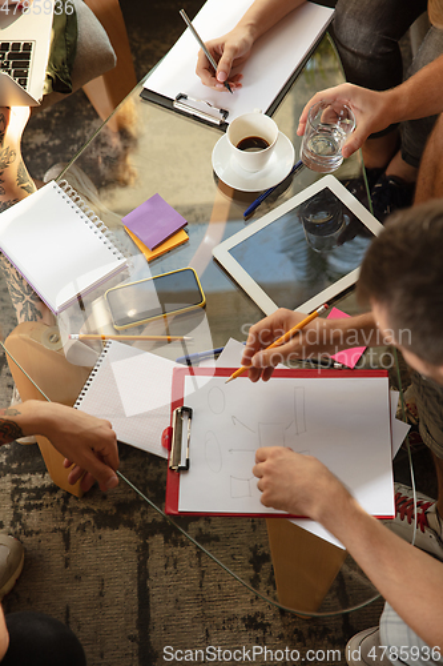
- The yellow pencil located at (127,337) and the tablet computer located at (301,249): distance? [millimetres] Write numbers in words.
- Three hundred three millimetres
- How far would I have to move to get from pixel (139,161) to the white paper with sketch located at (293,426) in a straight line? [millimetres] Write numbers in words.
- Five hundred eight millimetres
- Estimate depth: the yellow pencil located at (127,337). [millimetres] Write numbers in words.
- Nine hundred sixty-two millimetres
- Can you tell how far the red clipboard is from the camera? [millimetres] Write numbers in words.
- Nine hundred twenty-eight millimetres
